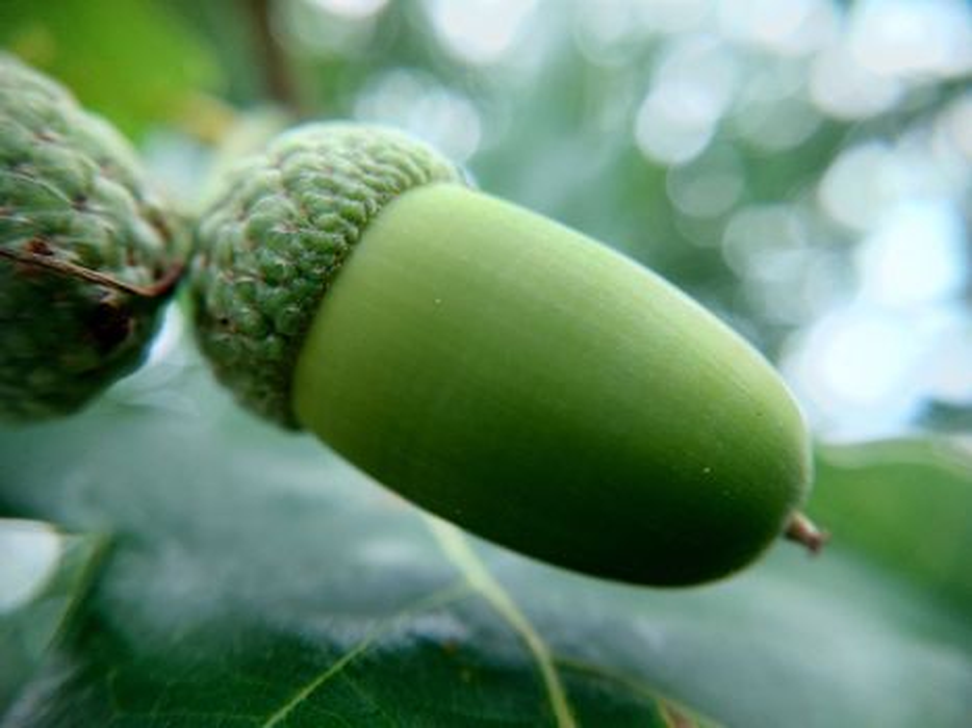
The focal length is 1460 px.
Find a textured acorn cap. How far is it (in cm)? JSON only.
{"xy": [292, 246], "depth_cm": 6.4}
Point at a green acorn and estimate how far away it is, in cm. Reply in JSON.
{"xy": [492, 362], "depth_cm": 5.9}
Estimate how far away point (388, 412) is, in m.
0.060
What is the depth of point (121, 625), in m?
0.067
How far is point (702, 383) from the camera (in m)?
0.059
